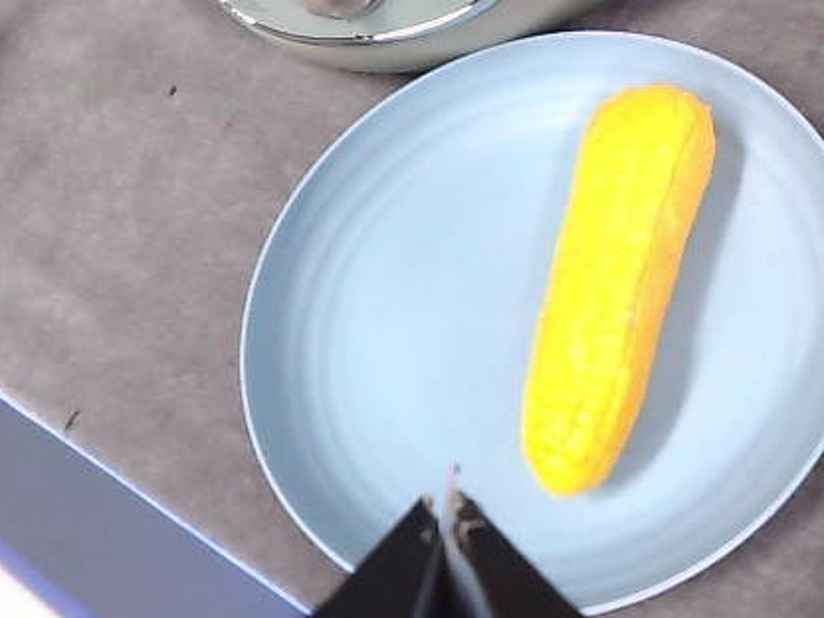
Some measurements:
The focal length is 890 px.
Query: How long is it, the yellow-orange corn? Reply in plain English.
Result: 12.9 centimeters end to end.
Query: Tell me the width of the yellow-orange corn in the real world. Reply in plain English.
Result: 3.7 centimeters wide.
Query: what is distance between the yellow-orange corn at x=622, y=288 and the light-blue plate at x=373, y=311
Reply in plain English.
Result: Around 10.2 centimeters.
Query: Which of the yellow-orange corn and the light-blue plate is at the front, depth-wise? Reply in plain English.
Result: The yellow-orange corn, I think.
